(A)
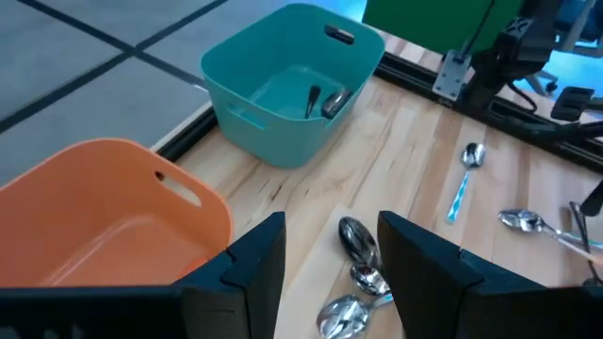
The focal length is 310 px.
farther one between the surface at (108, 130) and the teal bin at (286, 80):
The surface at (108, 130).
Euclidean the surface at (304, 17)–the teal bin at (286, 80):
0.11 metres.
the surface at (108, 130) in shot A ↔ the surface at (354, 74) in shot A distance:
1.34 metres.
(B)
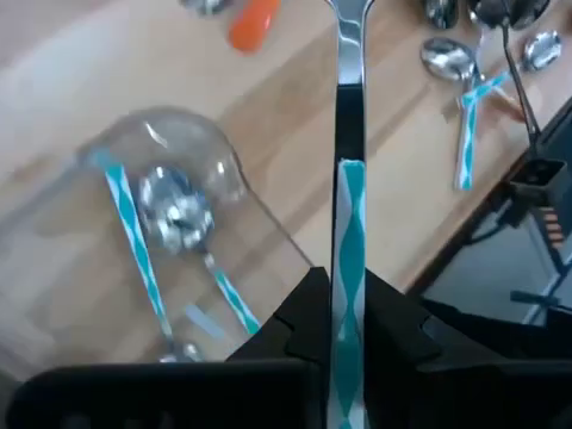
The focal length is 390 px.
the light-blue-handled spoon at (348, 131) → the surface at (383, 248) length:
0.28 metres.
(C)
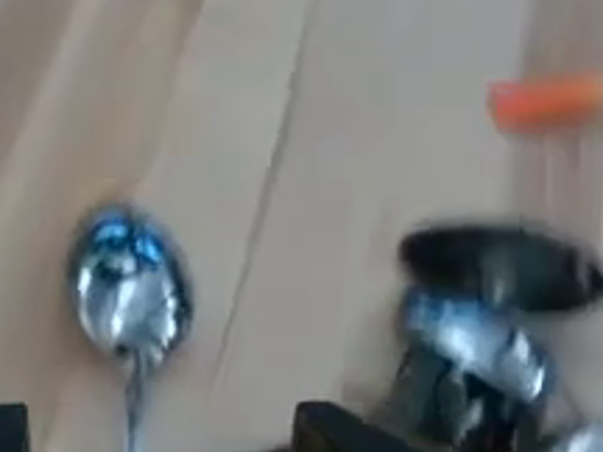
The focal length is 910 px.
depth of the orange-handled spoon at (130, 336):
0.28 metres.
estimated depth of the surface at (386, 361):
0.32 metres.
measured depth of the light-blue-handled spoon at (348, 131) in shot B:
0.08 metres.
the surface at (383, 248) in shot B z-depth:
0.35 metres.
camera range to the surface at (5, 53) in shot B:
0.22 metres.
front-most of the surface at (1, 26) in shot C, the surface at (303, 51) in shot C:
The surface at (1, 26) in shot C.
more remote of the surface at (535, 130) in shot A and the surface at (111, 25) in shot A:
The surface at (111, 25) in shot A.
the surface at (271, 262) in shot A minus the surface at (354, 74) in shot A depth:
-0.47 metres.
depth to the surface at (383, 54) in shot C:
0.39 metres.
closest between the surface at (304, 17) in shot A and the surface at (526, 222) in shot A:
The surface at (526, 222) in shot A.
